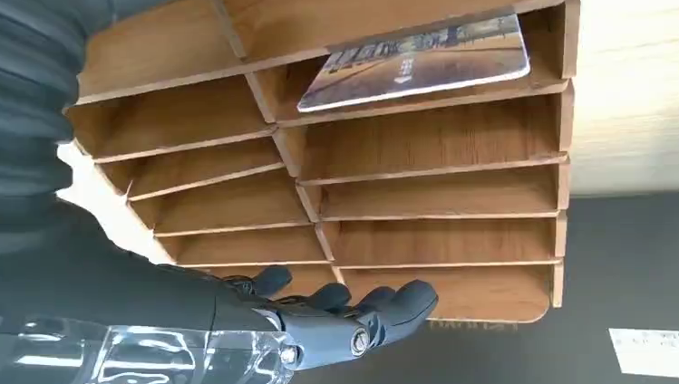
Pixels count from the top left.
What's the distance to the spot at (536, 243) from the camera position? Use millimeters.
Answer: Roughly 168 mm from the viewpoint.
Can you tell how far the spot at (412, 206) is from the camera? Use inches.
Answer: Somewhere near 6.7 in.
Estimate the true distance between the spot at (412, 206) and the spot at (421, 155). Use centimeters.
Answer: Close to 2.8 cm.
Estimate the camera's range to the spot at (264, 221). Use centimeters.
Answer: About 20.0 cm.
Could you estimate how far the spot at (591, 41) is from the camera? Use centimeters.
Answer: The depth is 20.9 cm.
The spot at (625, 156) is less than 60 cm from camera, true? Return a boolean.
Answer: true
